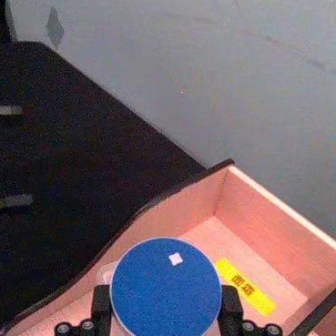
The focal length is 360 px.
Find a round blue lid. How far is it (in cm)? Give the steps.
Location: (165, 291)
Opposite edges: (126, 253), (205, 332)
Size in pixels = sqrt((205 - 126)^2 + (332 - 253)^2) = 112 px
Physical size ≈ 4.6 cm
Distance from the camera = focal length * physical size / size in pixels = 360 * 4.6 / 112 = 14.8 cm
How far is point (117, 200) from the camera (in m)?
0.42
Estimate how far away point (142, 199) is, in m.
0.42
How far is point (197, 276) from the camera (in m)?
0.15
